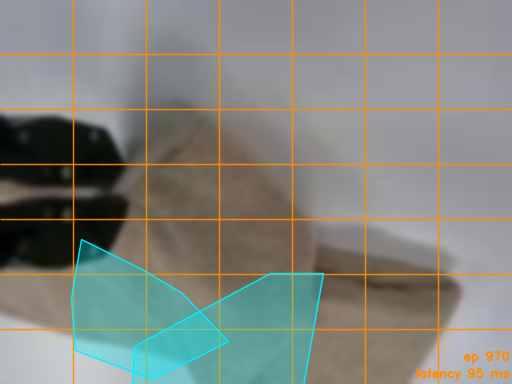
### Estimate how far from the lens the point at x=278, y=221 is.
Its depth is about 18.7 cm.

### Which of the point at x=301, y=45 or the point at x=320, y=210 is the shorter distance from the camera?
The closer one is the point at x=301, y=45.

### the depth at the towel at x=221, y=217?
Around 19.0 cm.

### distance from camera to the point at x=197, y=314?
The depth is 21.0 cm.

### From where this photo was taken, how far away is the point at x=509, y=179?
Somewhere near 16.9 cm.

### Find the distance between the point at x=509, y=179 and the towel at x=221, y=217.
Approximately 14.3 cm.

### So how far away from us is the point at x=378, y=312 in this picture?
It's about 19.6 cm away.

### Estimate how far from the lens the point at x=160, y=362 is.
The point at x=160, y=362 sits about 32.5 cm away.

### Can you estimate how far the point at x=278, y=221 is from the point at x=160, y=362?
About 22.5 cm, straight-line.

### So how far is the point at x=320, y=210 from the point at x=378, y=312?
Just about 6.6 cm.

